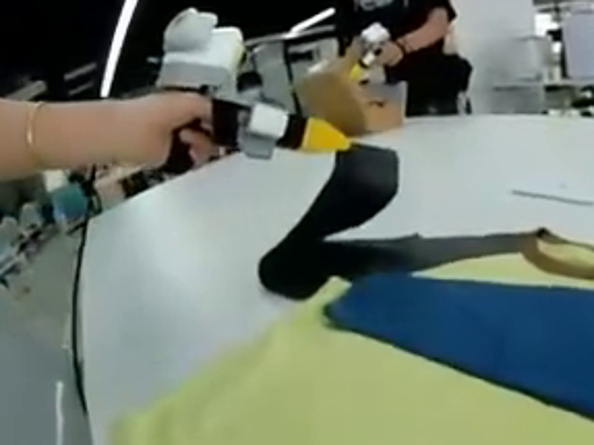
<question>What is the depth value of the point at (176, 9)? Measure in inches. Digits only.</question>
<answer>186.3</answer>
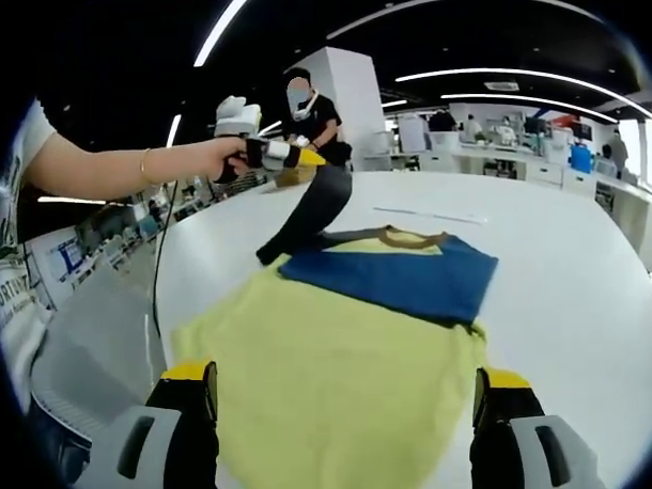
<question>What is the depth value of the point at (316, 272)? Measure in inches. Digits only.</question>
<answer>13.8</answer>
